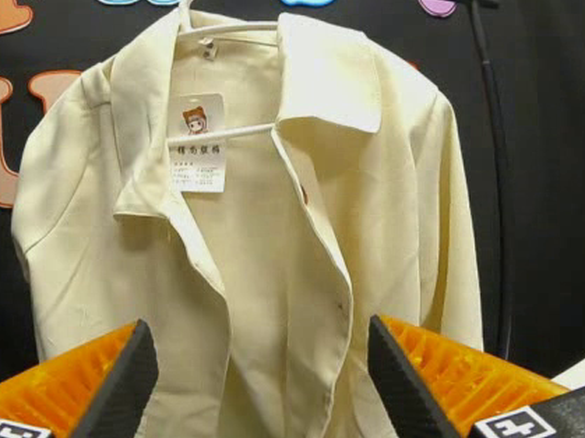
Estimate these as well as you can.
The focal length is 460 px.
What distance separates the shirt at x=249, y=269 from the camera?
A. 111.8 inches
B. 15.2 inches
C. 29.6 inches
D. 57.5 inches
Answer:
B.
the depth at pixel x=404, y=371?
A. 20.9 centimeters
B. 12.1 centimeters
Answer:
B.
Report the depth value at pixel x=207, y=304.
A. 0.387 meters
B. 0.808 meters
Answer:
A.
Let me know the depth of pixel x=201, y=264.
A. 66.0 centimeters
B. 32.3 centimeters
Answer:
B.
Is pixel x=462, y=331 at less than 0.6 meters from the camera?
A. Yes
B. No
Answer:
A.
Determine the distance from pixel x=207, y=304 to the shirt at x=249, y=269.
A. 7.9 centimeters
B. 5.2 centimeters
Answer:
B.
